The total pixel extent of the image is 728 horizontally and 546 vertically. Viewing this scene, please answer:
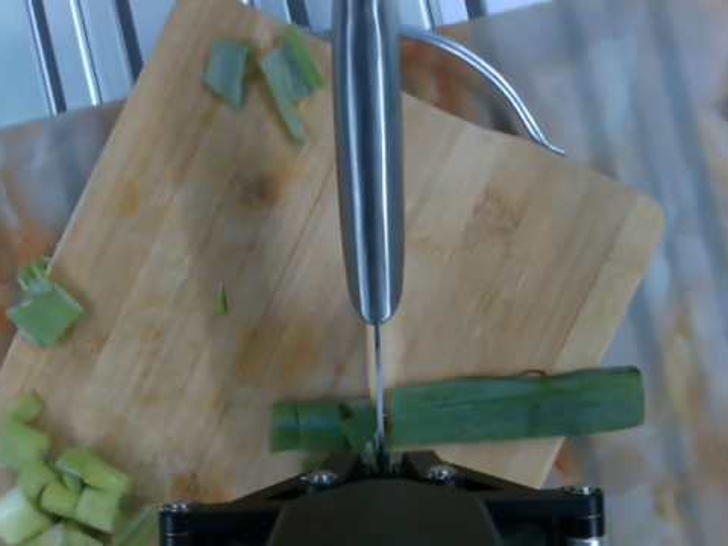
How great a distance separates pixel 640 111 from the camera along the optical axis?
12.16 inches

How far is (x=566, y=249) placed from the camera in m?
0.295

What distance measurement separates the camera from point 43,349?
12.24 inches

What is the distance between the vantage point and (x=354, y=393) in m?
0.301

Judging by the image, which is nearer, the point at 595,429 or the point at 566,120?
the point at 595,429

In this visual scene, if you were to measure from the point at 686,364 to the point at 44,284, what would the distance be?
28.9cm

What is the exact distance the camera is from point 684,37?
1.010 ft

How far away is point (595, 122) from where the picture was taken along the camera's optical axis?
0.310 meters

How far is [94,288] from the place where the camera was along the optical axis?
12.18 inches

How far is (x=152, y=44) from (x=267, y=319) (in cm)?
14.1

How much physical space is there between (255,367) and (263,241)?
0.183ft

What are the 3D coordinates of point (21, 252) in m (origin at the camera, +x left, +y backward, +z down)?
(0.160, -0.329, -0.010)

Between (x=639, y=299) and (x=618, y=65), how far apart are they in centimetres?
10.7

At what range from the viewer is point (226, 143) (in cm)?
30.5

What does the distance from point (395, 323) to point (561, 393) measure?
0.077 meters

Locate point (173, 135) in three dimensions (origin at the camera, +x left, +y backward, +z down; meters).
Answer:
(0.084, -0.307, -0.060)

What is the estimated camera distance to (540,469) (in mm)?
295

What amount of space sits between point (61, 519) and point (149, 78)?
195mm

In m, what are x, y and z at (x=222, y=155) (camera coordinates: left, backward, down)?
(0.062, -0.305, -0.052)
